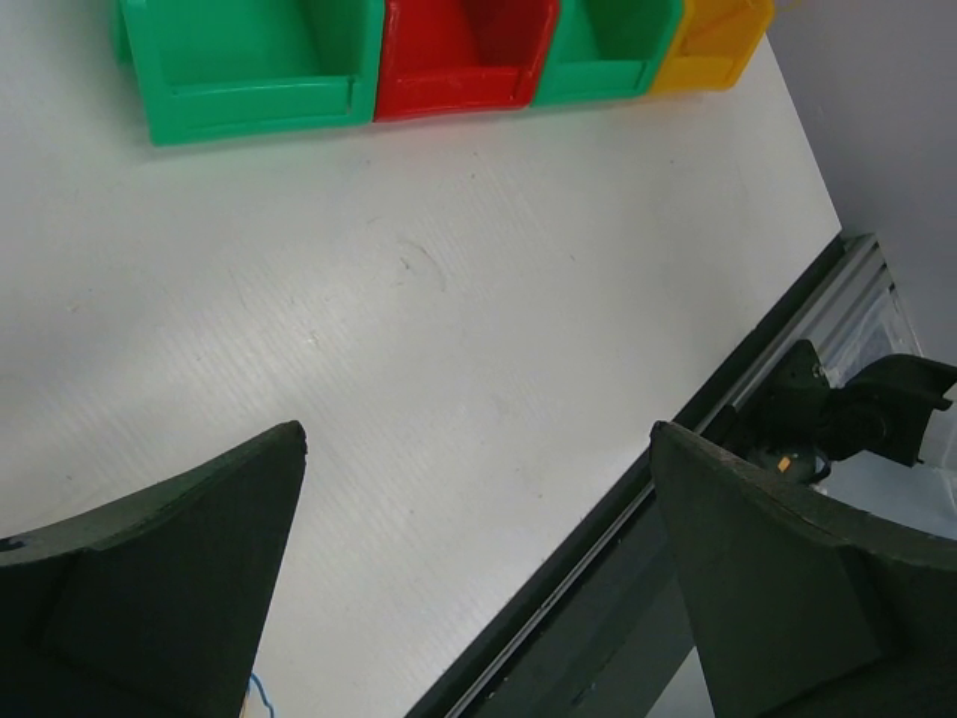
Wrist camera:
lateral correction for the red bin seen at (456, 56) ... left
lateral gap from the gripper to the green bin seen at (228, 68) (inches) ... 5.6 to the left
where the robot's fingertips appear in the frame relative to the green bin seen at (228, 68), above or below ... below
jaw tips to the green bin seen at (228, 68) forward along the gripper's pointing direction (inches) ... 10.1
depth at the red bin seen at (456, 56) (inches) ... 15.9
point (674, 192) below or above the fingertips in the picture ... above
